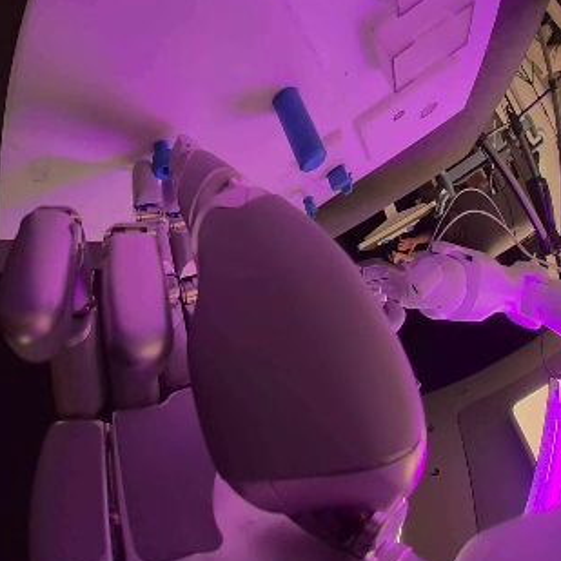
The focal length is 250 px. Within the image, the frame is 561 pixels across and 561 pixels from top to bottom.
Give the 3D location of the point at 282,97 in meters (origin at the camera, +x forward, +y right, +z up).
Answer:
(0.123, 0.004, 0.083)

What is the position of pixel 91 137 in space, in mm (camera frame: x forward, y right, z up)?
(95, -100, 60)

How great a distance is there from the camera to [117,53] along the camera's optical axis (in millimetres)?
67

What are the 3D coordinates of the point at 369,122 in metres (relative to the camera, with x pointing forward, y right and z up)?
(0.206, 0.089, 0.116)

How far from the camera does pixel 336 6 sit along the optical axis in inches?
3.61

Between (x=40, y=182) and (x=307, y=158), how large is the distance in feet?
0.530

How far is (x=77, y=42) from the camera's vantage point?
2.08 inches

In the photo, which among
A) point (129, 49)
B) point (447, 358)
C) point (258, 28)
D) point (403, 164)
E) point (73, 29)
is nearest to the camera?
point (73, 29)

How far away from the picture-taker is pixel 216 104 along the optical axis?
12.2 cm

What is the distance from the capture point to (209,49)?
9.0 cm

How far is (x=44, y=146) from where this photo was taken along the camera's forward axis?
0.079 meters

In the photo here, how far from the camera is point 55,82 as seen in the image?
0.059 meters

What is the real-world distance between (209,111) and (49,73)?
0.089 meters

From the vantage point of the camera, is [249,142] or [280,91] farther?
[249,142]

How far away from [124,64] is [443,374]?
355.5 cm

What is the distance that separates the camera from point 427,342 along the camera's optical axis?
286.8cm

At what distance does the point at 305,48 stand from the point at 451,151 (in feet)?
1.750

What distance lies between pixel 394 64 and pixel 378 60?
0.073ft

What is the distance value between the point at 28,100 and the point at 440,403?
3369 millimetres

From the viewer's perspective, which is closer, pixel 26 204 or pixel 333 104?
pixel 26 204

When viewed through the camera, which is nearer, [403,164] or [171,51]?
[171,51]

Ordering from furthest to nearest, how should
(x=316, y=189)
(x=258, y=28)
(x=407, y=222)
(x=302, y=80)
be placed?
(x=407, y=222)
(x=316, y=189)
(x=302, y=80)
(x=258, y=28)

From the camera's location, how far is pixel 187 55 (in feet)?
0.285
